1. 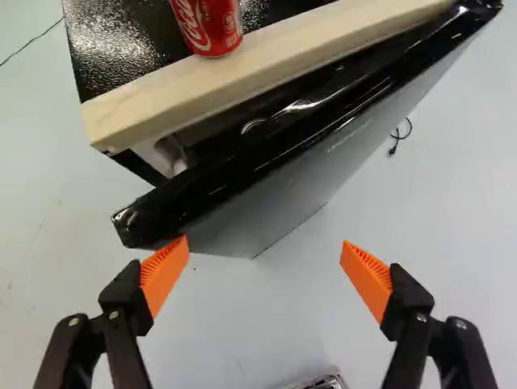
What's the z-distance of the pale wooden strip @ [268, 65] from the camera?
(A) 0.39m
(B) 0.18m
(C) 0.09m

B

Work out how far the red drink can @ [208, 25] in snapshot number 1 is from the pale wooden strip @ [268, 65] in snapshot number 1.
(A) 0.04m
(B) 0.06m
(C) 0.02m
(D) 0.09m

B

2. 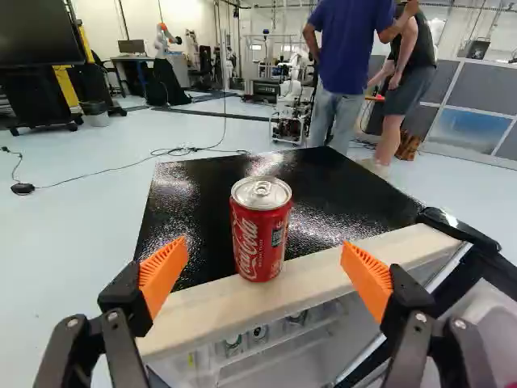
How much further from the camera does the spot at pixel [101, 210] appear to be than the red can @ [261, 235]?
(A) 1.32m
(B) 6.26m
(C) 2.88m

A

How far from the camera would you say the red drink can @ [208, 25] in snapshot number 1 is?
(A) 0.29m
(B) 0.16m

B

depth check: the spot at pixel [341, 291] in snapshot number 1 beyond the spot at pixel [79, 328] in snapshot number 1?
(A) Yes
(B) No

A

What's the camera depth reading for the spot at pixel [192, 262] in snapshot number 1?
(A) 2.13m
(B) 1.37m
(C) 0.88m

C

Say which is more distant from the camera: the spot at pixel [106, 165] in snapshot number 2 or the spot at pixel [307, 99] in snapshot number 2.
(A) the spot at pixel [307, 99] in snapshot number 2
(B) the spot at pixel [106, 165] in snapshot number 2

A

